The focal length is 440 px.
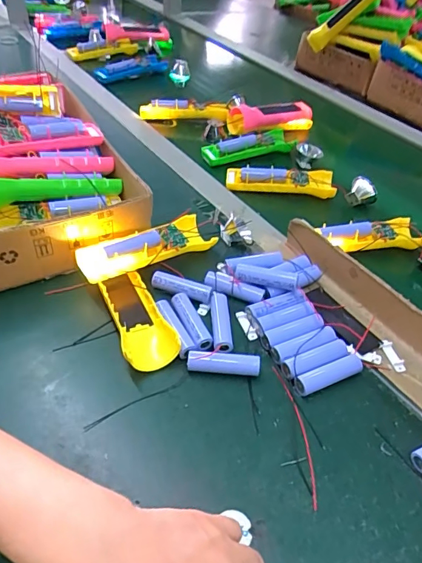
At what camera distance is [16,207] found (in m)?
0.509

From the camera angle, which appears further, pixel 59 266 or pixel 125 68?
pixel 125 68

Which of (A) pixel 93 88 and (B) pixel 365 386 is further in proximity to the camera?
(A) pixel 93 88

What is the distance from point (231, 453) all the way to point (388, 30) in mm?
875

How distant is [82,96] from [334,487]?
758mm

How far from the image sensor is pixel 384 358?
423 millimetres

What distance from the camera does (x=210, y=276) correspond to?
47.5cm

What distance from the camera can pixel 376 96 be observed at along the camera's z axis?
89.6 centimetres

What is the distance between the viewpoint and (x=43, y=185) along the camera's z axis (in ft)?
1.633

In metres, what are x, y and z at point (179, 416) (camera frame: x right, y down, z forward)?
(-0.027, 0.115, 0.377)

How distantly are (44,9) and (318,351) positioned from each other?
124.2 centimetres

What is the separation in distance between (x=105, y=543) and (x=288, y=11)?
1.581 m

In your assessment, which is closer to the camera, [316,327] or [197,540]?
[197,540]

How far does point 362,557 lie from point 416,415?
0.134 metres

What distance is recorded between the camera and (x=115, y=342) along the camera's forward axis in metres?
0.430

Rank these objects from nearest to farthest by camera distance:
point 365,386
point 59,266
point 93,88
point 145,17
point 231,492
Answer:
point 231,492
point 365,386
point 59,266
point 93,88
point 145,17

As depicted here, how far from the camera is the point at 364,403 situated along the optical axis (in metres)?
0.398

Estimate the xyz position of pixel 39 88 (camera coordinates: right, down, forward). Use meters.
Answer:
(-0.227, -0.256, 0.589)

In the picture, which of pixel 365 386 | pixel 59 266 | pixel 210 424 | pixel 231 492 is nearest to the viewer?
pixel 231 492

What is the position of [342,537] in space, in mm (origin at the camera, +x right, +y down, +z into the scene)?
(93, 182, 315)

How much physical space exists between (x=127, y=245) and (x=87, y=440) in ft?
0.655

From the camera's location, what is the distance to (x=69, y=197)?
51.8 cm

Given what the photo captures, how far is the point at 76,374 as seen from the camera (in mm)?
400
